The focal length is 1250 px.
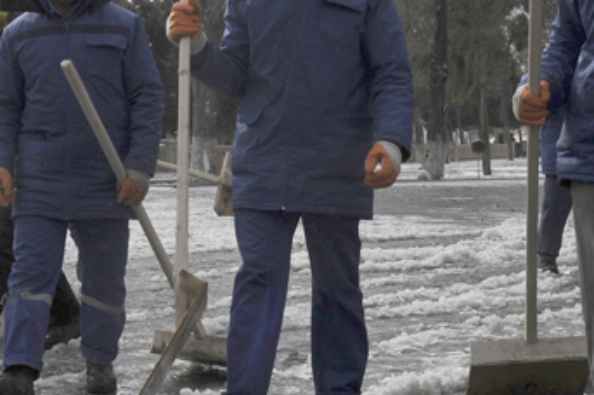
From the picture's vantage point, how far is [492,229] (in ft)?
43.5

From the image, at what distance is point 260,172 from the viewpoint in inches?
170

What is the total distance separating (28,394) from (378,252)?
691 cm

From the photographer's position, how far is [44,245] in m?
4.95

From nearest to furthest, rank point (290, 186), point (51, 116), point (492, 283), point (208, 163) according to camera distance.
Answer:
point (290, 186) < point (51, 116) < point (492, 283) < point (208, 163)

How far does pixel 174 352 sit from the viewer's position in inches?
176

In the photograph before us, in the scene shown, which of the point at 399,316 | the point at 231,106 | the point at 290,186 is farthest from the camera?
the point at 231,106

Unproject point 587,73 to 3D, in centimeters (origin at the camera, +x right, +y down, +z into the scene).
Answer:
(100, -43, 433)

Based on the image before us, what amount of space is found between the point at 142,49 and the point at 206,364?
4.66 feet

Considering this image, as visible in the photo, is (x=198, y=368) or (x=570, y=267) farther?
(x=570, y=267)

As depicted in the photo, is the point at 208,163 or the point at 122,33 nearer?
the point at 122,33

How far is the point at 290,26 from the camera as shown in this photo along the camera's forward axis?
437 centimetres

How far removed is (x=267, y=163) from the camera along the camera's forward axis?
432 cm

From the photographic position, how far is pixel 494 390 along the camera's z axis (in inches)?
178

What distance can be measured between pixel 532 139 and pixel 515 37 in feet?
145

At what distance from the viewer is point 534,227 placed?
15.5ft

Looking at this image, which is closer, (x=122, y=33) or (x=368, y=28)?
(x=368, y=28)

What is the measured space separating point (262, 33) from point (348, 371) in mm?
1222

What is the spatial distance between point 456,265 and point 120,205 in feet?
17.7

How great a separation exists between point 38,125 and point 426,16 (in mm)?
42576

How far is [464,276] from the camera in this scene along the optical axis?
9359 mm

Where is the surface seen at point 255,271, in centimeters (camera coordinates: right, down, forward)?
(-14, 25, 427)

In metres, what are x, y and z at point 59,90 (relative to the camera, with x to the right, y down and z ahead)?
(-0.97, -0.43, 5.05)
